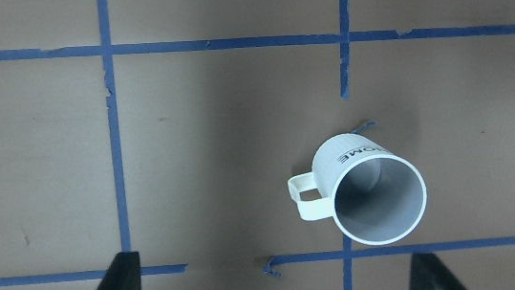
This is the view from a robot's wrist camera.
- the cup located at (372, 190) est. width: 11.1 centimeters
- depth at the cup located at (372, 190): 47.0 centimeters
